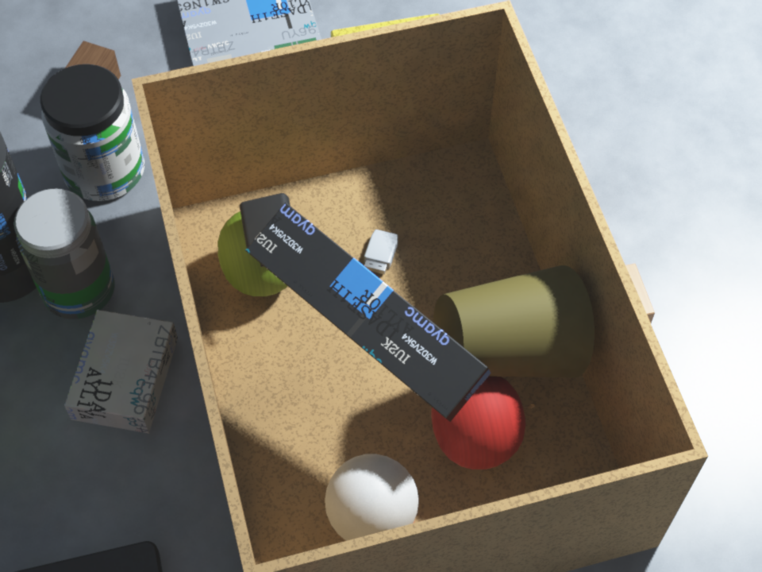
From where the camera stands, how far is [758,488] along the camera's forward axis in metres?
0.99

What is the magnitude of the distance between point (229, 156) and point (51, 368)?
8.89 inches

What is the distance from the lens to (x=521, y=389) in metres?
1.03

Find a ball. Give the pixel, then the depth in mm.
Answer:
(370, 496), 894 mm

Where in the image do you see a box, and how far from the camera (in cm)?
(368,311), 89.2 cm

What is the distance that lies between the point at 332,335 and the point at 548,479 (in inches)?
8.22

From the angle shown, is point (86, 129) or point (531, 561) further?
point (86, 129)

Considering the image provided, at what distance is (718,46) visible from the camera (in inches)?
47.75

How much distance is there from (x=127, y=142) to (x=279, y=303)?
18.5cm

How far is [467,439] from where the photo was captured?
3.083 ft

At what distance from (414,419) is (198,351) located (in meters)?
0.22

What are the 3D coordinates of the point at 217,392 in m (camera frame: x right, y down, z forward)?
(-0.130, 0.084, 1.025)

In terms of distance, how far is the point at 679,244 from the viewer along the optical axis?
110.1cm

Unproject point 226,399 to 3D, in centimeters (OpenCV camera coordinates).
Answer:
(-12.2, 9.0, 102.2)

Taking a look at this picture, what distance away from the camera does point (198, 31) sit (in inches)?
46.78

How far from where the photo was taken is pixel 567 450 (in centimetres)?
100.1

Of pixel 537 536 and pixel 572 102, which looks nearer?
pixel 537 536

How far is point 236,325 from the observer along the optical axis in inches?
41.59
